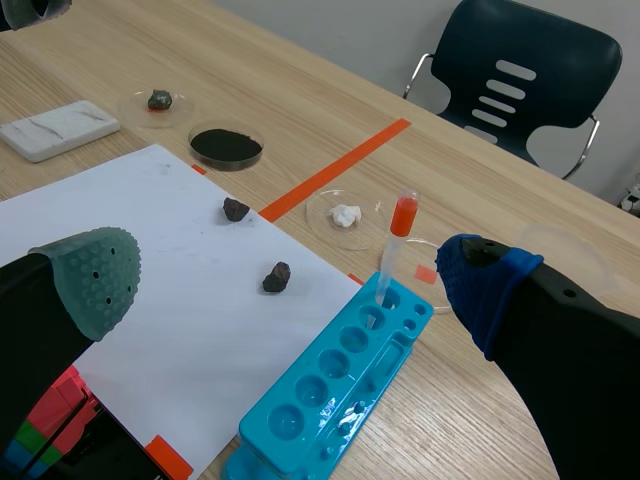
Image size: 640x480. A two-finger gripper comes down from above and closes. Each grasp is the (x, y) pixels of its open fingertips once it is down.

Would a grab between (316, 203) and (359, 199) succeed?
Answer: No

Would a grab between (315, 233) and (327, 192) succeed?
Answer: No

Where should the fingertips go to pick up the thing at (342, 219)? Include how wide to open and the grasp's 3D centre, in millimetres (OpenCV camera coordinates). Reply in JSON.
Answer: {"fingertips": [[319, 219], [370, 220]], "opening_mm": 57, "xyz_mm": [20, -19, 420]}

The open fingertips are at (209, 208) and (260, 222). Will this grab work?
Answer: Yes

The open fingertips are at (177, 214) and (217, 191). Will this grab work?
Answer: No

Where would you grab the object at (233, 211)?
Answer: [[214, 228], [250, 199]]

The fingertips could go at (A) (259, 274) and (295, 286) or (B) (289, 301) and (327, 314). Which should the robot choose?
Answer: A

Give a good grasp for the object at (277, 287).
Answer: [[265, 311], [285, 255]]

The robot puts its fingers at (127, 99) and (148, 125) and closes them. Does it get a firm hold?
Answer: No

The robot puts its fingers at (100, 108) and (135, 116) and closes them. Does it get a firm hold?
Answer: No

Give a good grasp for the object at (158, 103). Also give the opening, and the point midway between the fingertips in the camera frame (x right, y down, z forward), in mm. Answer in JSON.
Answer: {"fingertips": [[143, 103], [177, 108]], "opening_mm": 43, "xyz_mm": [-214, -170, 500]}

